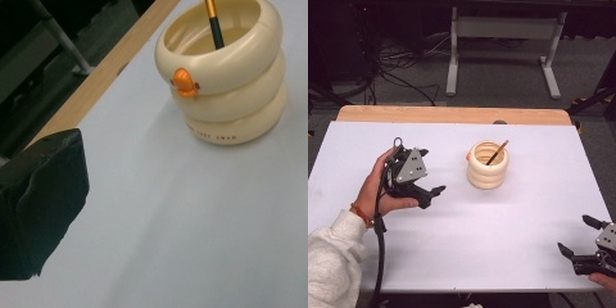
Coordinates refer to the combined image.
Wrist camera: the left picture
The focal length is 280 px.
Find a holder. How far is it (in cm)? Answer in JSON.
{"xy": [222, 77], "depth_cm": 19.8}
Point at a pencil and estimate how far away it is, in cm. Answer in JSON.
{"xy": [212, 22], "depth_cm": 23.7}
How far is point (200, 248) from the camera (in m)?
0.220
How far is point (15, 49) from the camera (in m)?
1.364
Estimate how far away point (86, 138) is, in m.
0.350
